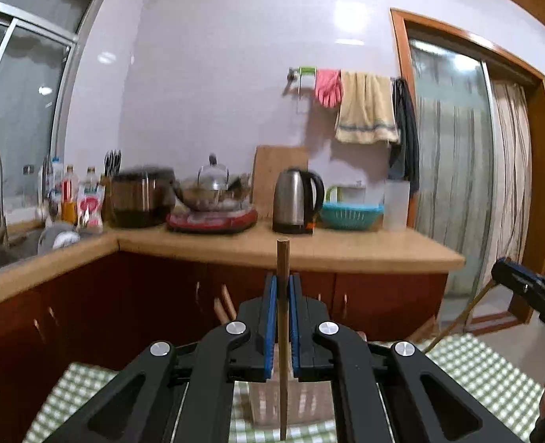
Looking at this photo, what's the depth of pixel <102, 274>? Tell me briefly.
651 millimetres.
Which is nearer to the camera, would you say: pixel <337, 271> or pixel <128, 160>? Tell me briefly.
Closer: pixel <337, 271>
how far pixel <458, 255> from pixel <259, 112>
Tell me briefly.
Looks like 1077 millimetres.
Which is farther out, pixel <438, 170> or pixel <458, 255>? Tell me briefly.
Probably pixel <438, 170>.
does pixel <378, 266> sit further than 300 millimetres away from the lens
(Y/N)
Y
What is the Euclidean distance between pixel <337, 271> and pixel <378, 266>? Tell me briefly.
That's roughly 111 millimetres.
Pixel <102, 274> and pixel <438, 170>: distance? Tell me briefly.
Roughly 1827 millimetres.
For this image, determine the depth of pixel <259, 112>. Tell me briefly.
It's 1148 millimetres away.
